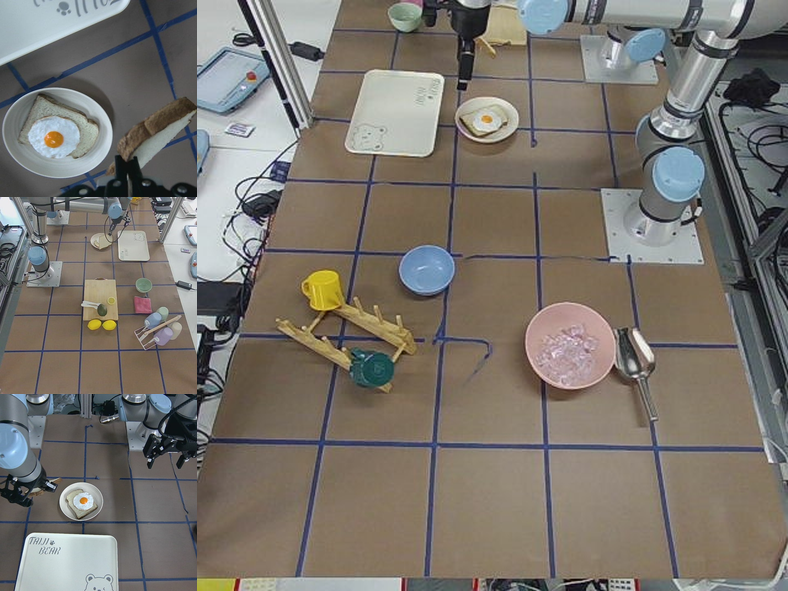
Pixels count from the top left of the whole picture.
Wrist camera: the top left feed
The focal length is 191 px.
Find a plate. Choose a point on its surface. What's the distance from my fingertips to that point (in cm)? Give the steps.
Where the fingertips would meet: at (125, 167), depth ≈ 16.0 cm
Plate: at (94, 155), depth ≈ 39.5 cm
Forward = object depth - fingertip depth = 39.5 - 16.0 = 23.5 cm
Right of the fingertips ≈ -4.6 cm
Down from the fingertips ≈ 6.1 cm
Total distance = √(forward² + right² + down²) = √(23.5² + (-4.6)² + 6.1²) = 24.7 cm
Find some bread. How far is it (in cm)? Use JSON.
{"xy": [160, 131], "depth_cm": 14.6}
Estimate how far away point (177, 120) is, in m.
0.149
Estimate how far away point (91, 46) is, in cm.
32.0
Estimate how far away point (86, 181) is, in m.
0.442
